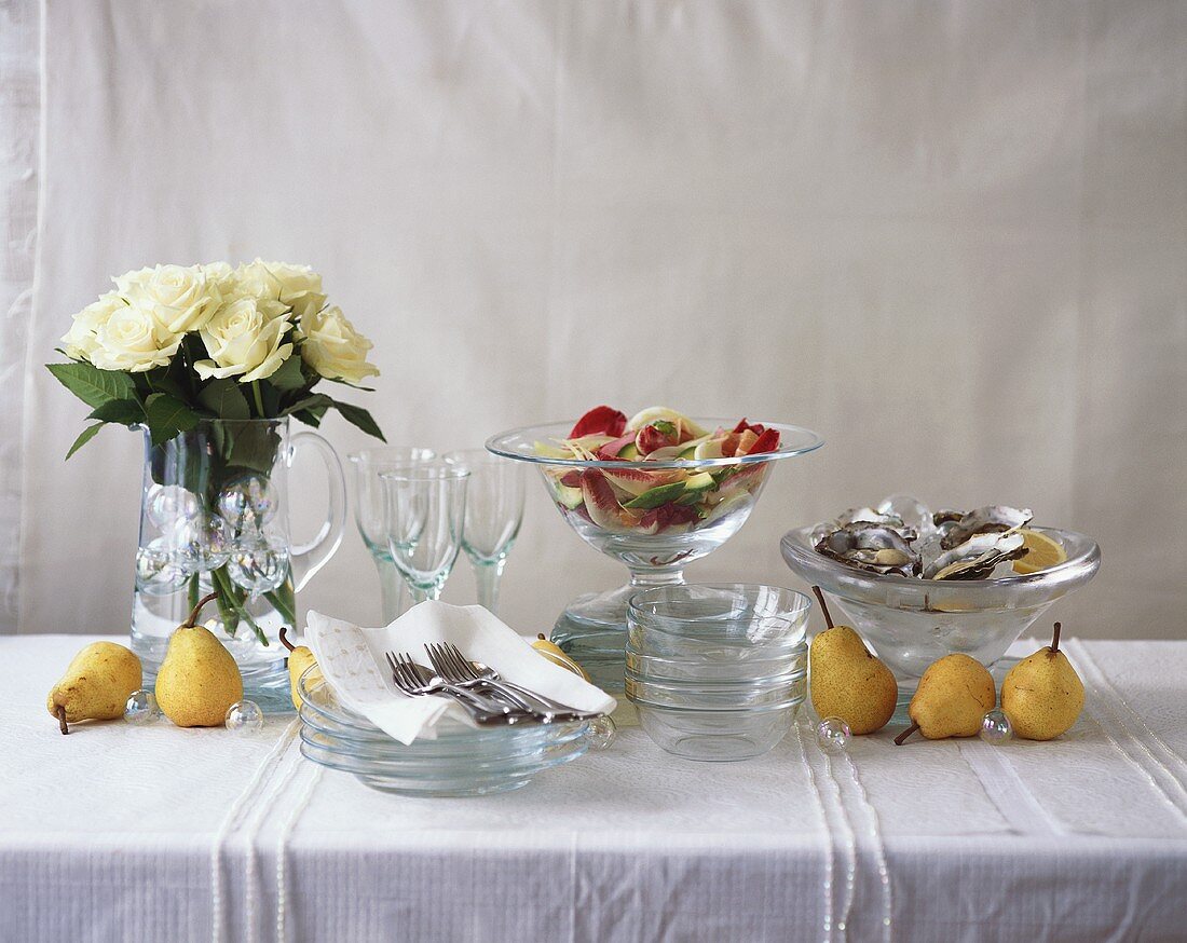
Q: Would you say the footed glass bowl at (643, 524) lies more than 0.5 metres from where the camera is? Answer yes or no.
A: Yes
Q: Along the viewing direction, how far away is the spot at (766, 775)? Use metres. Number only.
A: 1.16
Q: What's the camera depth reading for the fork at (499, 684)? Use metres. Number only.
A: 1.18
